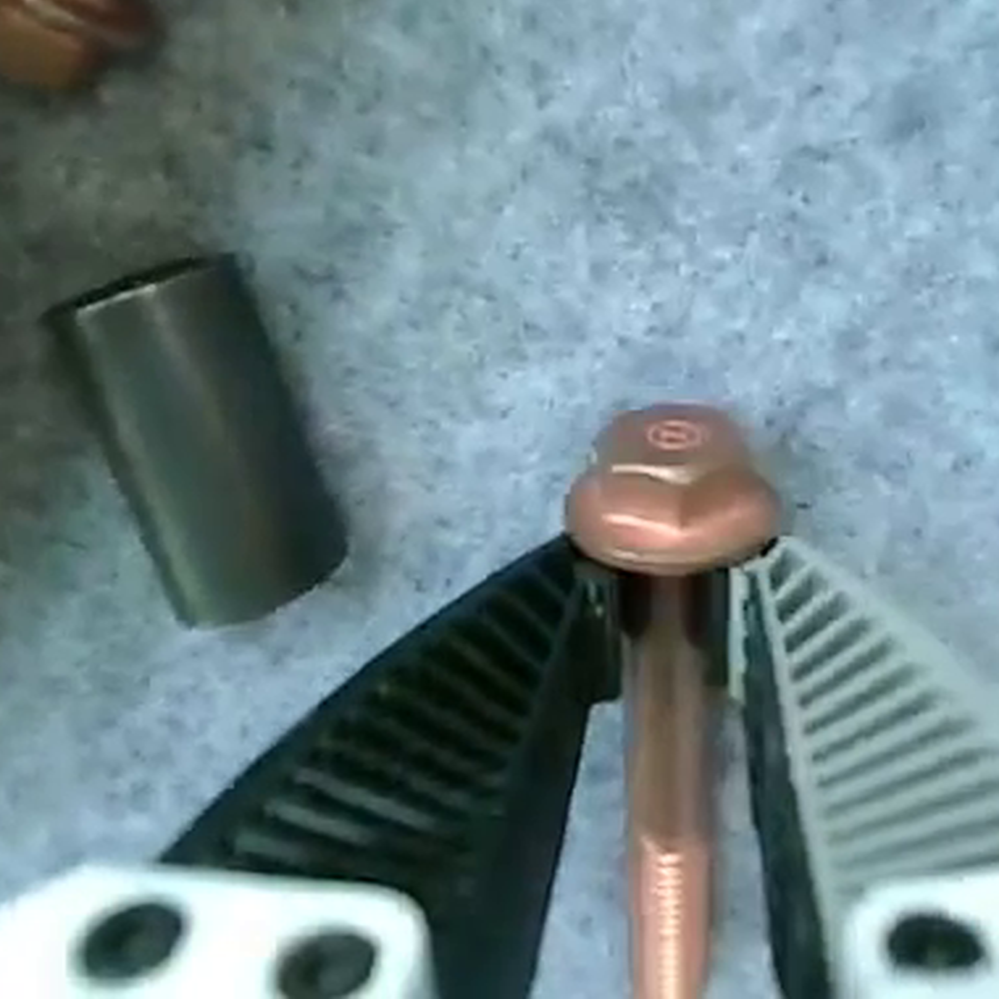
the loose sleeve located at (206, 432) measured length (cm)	3.3
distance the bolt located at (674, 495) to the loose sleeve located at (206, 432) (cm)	4.1
